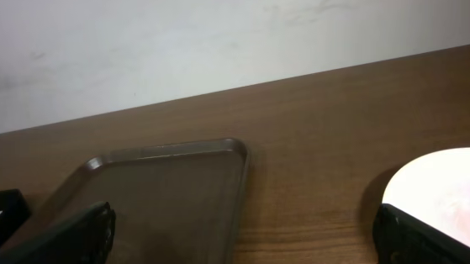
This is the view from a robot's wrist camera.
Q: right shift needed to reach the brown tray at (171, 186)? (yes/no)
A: no
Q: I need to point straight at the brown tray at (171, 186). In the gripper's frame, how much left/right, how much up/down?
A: left by 102 mm and down by 177 mm
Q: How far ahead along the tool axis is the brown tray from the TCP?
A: 235 mm
